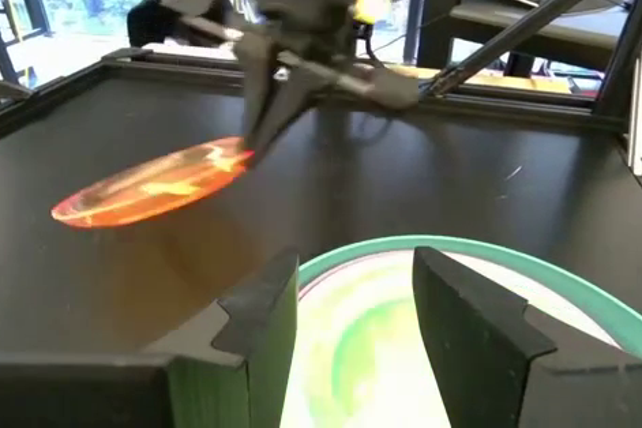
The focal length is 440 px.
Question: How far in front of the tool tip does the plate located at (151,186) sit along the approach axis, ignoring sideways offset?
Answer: It's 14.8 centimeters.

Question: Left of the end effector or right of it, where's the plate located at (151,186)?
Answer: Left!

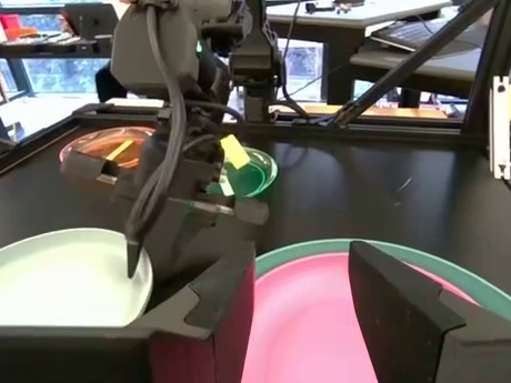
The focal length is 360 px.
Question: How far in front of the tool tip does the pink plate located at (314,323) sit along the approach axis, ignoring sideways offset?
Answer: It's 12.6 centimeters.

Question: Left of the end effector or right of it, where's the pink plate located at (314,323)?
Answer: Right!

